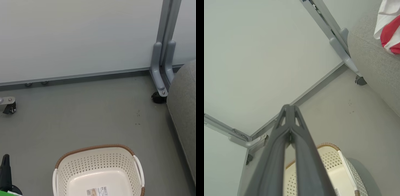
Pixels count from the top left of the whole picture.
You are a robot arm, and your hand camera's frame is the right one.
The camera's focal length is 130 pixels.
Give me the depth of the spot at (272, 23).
65.7 cm

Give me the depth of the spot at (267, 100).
91.5 cm

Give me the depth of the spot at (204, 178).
64.5 cm

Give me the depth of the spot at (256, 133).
107.8 cm

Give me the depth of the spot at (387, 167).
45.3 cm

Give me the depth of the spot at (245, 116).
96.6 cm

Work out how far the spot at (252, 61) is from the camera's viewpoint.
74.7 cm

